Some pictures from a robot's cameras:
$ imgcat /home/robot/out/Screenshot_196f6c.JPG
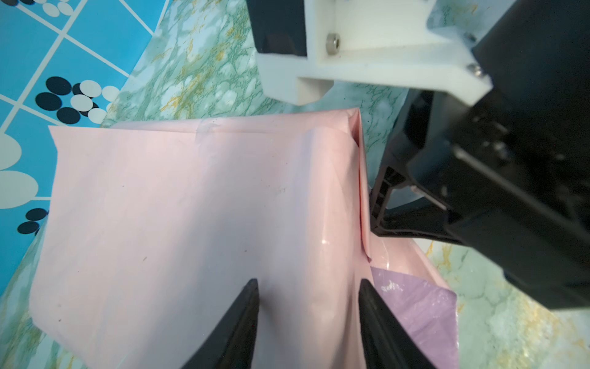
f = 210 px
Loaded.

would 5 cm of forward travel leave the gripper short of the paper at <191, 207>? No.
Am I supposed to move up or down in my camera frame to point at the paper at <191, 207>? Up.
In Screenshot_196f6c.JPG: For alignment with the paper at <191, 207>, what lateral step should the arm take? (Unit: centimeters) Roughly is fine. Left by 7 cm.
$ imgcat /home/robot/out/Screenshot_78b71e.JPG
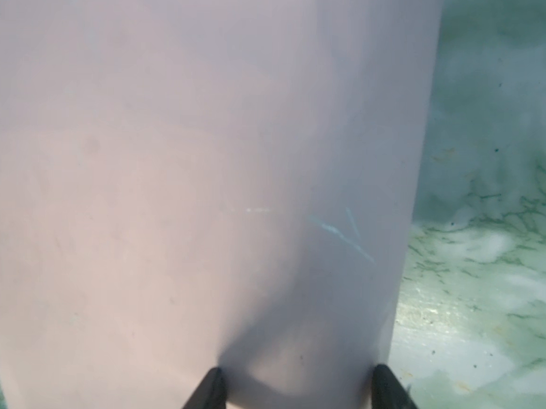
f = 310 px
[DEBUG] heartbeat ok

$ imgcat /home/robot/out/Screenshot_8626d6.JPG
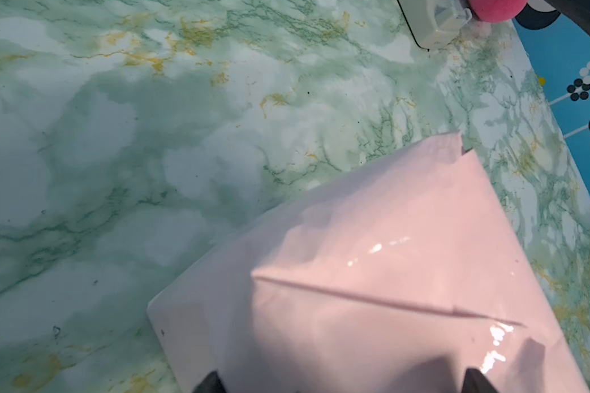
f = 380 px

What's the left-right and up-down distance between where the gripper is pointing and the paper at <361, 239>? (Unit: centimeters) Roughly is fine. Right by 1 cm and up by 4 cm.
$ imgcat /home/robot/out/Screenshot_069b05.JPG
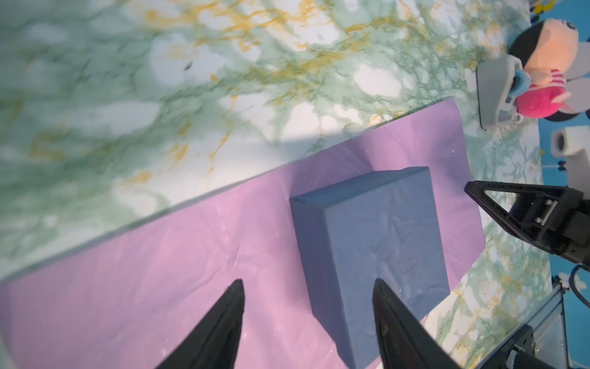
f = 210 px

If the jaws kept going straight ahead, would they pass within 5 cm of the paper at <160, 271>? No.
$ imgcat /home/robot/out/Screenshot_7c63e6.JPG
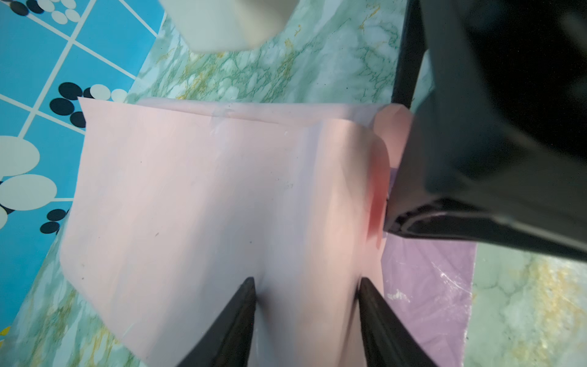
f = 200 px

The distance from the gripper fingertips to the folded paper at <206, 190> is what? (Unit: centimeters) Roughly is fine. 7 cm.
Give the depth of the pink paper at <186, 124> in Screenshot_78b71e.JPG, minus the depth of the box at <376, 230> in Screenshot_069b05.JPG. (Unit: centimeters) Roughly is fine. -10 cm.
